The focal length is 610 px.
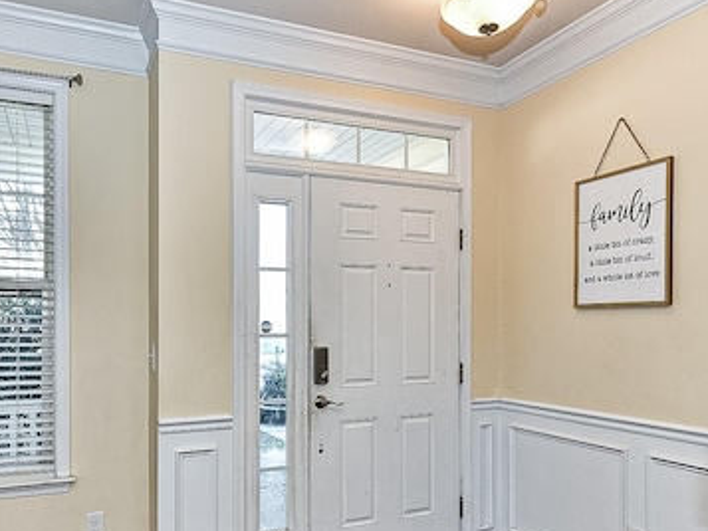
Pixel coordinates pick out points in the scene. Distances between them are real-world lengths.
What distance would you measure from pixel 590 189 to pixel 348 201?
1.10 meters

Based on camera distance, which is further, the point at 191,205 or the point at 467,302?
the point at 467,302

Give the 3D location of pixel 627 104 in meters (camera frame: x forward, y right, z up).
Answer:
(2.84, 1.15, 0.68)

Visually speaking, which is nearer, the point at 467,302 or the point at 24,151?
the point at 24,151

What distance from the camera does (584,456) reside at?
2916 millimetres

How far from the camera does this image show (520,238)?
3364 mm

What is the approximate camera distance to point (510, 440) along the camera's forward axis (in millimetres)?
3337

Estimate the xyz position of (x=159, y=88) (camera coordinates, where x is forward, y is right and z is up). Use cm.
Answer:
(264, -85, 76)

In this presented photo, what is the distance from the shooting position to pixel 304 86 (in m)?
2.97

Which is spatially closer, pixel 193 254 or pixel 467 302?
pixel 193 254

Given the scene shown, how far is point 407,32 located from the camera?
9.84ft

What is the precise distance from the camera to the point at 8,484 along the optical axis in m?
2.41

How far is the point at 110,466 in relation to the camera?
265 centimetres

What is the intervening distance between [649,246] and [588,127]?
66 cm

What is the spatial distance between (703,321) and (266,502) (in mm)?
1953

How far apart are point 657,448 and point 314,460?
1457 mm

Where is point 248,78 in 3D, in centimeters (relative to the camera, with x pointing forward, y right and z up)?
(283, -49, 85)

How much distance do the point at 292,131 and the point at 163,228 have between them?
0.80 m

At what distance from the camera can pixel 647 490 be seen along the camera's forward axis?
262cm

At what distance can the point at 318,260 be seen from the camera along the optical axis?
2.93 meters

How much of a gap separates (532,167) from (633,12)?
2.59 ft
